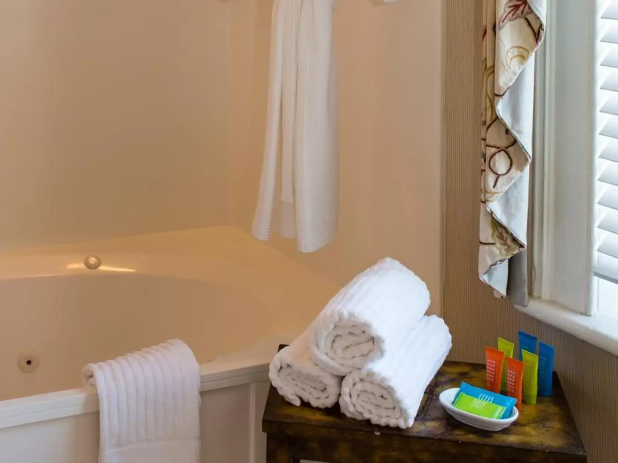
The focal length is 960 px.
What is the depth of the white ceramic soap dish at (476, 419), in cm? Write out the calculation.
Edges: (439, 396), (516, 420)
True span ≈ 14.3 cm
Span in pixels = √((516 - 439)² + (420 - 396)²) = 81 px
Distance = focal length · true span / span in pixels = 960 · 14.3 / 81 = 169.5 cm
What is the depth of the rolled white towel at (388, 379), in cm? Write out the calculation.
Edges: (427, 315), (373, 424)
True span ≈ 21.8 cm
Span in pixels = √((427 - 373)² + (424 - 315)²) = 122 px
Distance = focal length · true span / span in pixels = 960 · 21.8 / 122 = 171.5 cm
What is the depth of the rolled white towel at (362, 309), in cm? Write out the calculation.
Edges: (316, 363), (414, 273)
True span ≈ 24.1 cm
Span in pixels = √((414 - 316)² + (363 - 273)²) = 133 px
Distance = focal length · true span / span in pixels = 960 · 24.1 / 133 = 174.0 cm
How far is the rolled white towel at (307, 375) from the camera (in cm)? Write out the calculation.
Edges: (286, 345), (327, 408)
True span ≈ 13.9 cm
Span in pixels = √((327 - 286)² + (408 - 345)²) = 75 px
Distance = focal length · true span / span in pixels = 960 · 13.9 / 75 = 177.9 cm
